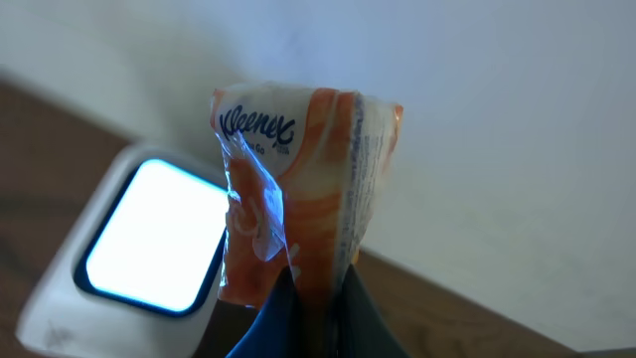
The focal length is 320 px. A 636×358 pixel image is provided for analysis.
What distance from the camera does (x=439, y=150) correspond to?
27.8 centimetres

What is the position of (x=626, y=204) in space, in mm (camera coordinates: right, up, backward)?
(302, -26, -310)

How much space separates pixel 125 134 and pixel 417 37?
0.27 m

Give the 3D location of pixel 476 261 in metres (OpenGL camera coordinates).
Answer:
(0.205, -0.106, -0.407)

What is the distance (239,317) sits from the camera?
27.0 cm

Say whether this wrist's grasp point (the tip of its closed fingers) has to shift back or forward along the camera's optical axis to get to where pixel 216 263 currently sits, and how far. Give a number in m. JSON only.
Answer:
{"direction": "forward", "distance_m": 0.113}

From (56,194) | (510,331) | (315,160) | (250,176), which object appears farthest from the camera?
(510,331)

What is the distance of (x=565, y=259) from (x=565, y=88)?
25.9 cm

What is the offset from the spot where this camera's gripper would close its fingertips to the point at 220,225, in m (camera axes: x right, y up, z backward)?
(-0.063, 0.003, -0.121)

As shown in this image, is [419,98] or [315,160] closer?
[315,160]

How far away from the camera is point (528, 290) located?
17.78 inches

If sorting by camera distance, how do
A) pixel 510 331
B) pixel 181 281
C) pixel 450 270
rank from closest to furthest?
1. pixel 181 281
2. pixel 450 270
3. pixel 510 331

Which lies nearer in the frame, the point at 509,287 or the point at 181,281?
the point at 181,281

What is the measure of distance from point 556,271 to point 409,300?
192 mm

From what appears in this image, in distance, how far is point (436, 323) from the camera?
415 mm

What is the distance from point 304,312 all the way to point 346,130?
0.05 metres

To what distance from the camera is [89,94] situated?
27.1cm

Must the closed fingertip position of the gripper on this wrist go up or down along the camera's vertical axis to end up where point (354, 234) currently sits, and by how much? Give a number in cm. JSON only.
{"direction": "up", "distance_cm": 2.0}

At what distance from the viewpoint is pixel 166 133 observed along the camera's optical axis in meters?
0.29

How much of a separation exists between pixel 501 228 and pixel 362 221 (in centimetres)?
33.5

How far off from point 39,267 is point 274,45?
0.22 metres

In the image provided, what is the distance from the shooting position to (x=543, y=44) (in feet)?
0.68

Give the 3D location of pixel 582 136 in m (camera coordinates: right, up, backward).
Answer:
(0.216, 0.033, -0.257)

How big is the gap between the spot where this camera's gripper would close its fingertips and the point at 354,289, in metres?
0.02

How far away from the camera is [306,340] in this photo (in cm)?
8.3

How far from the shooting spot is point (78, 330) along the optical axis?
0.17 metres
